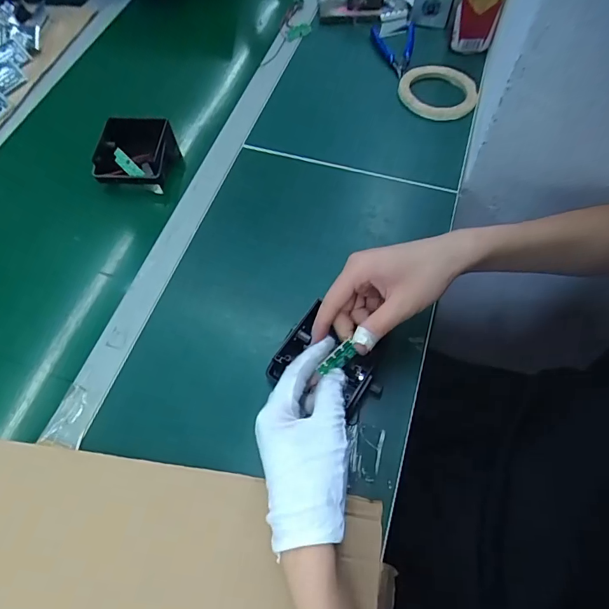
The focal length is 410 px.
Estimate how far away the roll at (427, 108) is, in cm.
62.2
